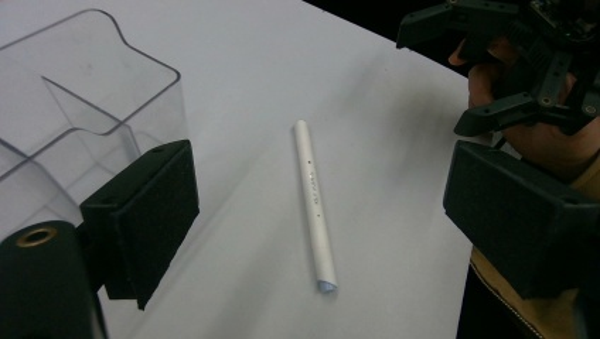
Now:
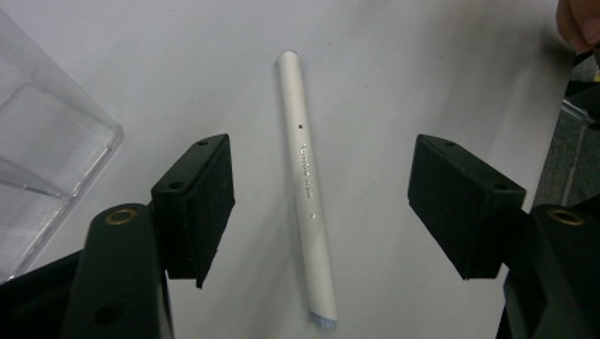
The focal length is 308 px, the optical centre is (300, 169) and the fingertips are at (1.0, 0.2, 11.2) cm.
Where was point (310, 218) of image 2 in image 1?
[317, 217]
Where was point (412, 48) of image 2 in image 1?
[380, 124]
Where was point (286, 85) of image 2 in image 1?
[299, 139]
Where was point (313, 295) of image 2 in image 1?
[318, 267]
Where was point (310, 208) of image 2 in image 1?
[317, 210]
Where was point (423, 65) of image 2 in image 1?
[388, 134]
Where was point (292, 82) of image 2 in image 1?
[303, 137]
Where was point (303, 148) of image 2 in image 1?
[311, 174]
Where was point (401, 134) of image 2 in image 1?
[375, 174]
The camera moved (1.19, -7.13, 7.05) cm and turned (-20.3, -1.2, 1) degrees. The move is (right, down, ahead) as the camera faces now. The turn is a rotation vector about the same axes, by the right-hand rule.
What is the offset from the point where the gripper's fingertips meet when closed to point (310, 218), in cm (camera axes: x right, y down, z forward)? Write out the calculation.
Same point in image 1: (317, 217)
Lens distortion: small
Corrected for the turn = (317, 217) rotated by (20.3, 1.2, -1) degrees = (324, 106)
Parallax in y = 106 - 218 = -112 px
Pixels from centre = 106 - 169 = -63 px
Depth = (focal length × move down - pixels from centre × move ahead) / parallax = (308 × (-7.13) - (-63) × 7.05) / (-112) = (-2196.04 - (-444.15)) / (-112) = -1751.89 / (-112) = 15.6 cm
Right of the camera = (x - centre x) × depth / focal length = (310 - 300) × 15.6 / 308 = 0.5 cm
Down from the camera = (y - centre y) × depth / focal length = (218 - 169) × 15.6 / 308 = 2.5 cm
Offset = (right, down, depth) - fingertips = (0.5, 2.5, 15.6) - (1.0, 0.2, 11.2) = (-0.5, 2.3, 4.4) cm
Between the fingers? no
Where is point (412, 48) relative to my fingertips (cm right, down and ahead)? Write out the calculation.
Same point in image 1: (380, 124)
Lens distortion: small
Corrected for the turn = (380, 124) rotated by (20.3, 1.2, -1) degrees = (396, -1)
Parallax in y = -1 - 48 = -49 px
Pixels from centre = -1 - 169 = -170 px
Depth = (focal length × move down - pixels from centre × move ahead) / parallax = (308 × (-7.13) - (-170) × 7.05) / (-49) = (-2196.04 - (-1198.5)) / (-49) = -997.54 / (-49) = 20.4 cm
Right of the camera = (x - centre x) × depth / focal length = (412 - 300) × 20.4 / 308 = 7.4 cm
Down from the camera = (y - centre y) × depth / focal length = (48 - 169) × 20.4 / 308 = -8.0 cm
Offset = (right, down, depth) - fingertips = (7.4, -8.0, 20.4) - (1.0, 0.2, 11.2) = (6.4, -8.2, 9.2) cm
Between the fingers? no
